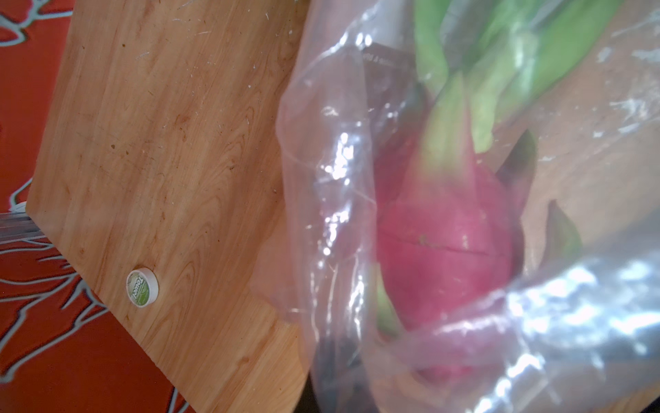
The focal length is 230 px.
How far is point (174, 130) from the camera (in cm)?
27.7
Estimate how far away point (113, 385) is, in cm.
31.8
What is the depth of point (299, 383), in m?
0.245
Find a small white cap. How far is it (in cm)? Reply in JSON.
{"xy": [143, 288], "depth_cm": 29.5}
